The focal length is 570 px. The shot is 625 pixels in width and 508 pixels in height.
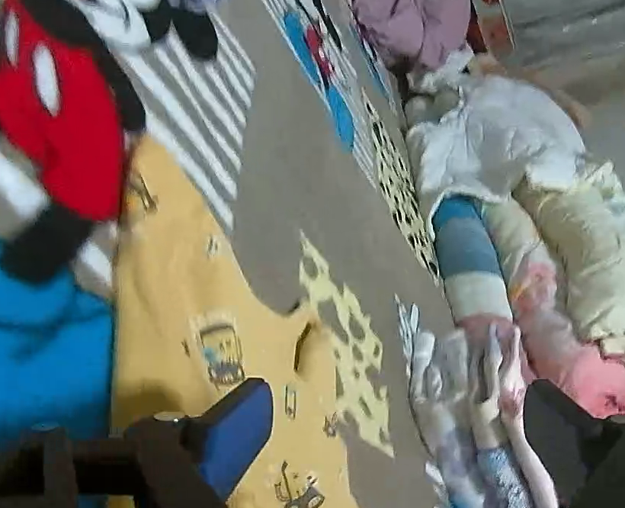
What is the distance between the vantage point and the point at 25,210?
0.527 ft

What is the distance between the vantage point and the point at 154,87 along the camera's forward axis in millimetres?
261

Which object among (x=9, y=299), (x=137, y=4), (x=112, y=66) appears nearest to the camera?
(x=9, y=299)

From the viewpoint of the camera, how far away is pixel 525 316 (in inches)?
34.82

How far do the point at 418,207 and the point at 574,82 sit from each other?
1.243 m

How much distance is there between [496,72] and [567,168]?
2.163 ft

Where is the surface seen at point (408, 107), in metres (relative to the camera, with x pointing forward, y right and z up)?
(1.371, 0.233, 0.367)

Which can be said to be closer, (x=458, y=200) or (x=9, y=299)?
(x=9, y=299)

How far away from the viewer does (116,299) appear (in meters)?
0.187

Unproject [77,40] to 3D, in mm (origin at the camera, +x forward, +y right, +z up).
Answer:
(210, -100, 87)

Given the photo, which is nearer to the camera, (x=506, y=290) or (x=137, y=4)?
(x=137, y=4)

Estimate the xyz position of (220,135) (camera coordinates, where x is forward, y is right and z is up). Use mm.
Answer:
(318, -54, 67)

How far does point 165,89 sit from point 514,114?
42.17 inches

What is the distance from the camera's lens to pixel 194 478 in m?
0.081

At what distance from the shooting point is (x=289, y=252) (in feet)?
1.193

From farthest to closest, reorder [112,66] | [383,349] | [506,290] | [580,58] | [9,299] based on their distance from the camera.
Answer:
[580,58]
[506,290]
[383,349]
[112,66]
[9,299]

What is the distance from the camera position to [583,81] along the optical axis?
1.829 meters

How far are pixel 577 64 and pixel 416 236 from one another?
135.1 centimetres

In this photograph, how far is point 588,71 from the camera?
180.1 centimetres

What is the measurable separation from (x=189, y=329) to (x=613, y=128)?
1.944 meters

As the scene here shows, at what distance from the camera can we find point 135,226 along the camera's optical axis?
8.26 inches

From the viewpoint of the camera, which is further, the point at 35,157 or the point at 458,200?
the point at 458,200

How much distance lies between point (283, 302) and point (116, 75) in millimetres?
158
